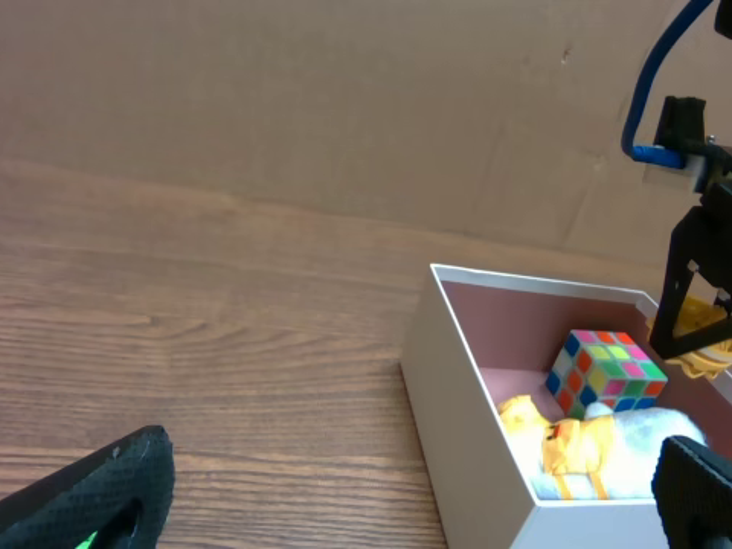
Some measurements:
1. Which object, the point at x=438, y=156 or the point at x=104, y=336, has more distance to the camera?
the point at x=438, y=156
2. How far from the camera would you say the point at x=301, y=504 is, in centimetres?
about 27.2 cm
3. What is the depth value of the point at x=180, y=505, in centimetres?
about 26.0 cm
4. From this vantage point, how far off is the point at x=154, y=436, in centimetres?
about 9.4 cm
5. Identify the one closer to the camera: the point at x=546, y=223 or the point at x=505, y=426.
the point at x=505, y=426
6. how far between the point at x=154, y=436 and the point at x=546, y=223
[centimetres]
about 62.3 cm
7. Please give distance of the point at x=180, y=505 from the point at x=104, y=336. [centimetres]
about 14.7 cm
